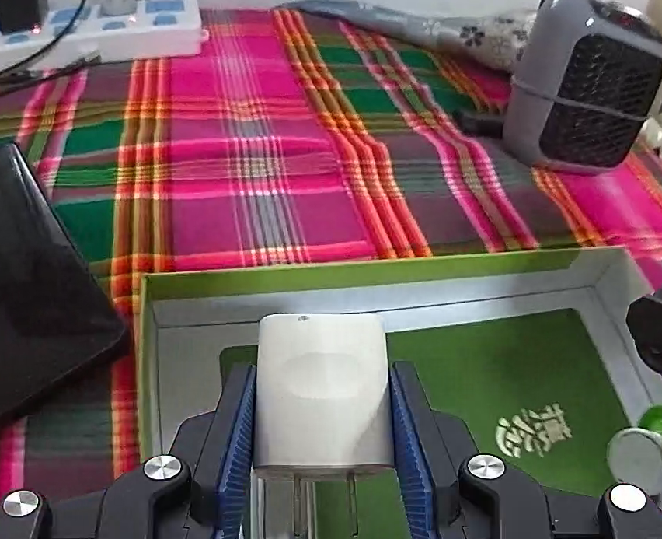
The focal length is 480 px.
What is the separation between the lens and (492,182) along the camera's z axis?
0.30 meters

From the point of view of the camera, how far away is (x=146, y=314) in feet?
0.52

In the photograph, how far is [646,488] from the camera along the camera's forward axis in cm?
15.7

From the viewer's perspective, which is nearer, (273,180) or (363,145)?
(273,180)

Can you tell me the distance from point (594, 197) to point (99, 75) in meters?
0.38

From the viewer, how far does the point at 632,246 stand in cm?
29.0

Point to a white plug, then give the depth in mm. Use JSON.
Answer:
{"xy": [322, 393], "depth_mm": 109}

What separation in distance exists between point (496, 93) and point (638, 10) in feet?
1.23

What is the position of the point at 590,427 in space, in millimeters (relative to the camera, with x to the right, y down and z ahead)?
(122, 75, 193)

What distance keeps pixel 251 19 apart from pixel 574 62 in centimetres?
29.7

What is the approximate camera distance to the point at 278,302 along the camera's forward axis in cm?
19.1

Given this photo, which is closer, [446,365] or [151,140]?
[446,365]

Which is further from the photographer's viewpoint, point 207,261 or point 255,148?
point 255,148

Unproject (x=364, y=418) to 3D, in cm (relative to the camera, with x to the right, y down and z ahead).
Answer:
(0.8, 3.4, 10.7)

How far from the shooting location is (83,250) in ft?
0.67

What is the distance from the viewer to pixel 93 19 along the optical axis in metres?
0.32

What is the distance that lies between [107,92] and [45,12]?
0.12 metres

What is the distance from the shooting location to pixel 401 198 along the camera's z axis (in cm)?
27.1
